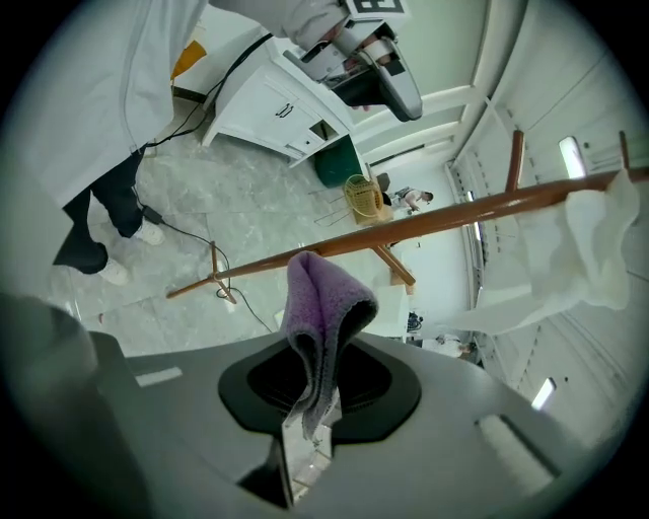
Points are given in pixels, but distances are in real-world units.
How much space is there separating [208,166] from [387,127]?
2295 millimetres

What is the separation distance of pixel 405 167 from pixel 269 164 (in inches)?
133.48

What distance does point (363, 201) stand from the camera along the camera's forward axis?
8.836ft

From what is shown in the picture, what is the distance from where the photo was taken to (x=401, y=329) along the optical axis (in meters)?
2.186

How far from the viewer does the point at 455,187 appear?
3370 mm

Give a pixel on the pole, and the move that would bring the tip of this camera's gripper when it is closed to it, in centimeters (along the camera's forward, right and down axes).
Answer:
[406,233], offset (9.8, 12.4, -8.2)

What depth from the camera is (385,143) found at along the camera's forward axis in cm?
237.8

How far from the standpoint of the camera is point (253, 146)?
1.147 metres

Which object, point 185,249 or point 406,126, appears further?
point 406,126

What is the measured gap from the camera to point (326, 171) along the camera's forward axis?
1883 millimetres

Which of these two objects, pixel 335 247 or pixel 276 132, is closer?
pixel 335 247

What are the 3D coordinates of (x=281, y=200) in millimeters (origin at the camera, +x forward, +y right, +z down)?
(1358, -406, -504)

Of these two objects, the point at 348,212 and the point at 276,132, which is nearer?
the point at 276,132

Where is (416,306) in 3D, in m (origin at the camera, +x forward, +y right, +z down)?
(4.579, 3.082, 1.776)

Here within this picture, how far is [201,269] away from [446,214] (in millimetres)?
1037

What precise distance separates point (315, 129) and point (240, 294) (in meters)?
1.493

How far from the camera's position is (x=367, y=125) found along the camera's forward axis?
177.1 cm

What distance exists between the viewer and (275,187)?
1.321 m

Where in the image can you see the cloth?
(321, 299)
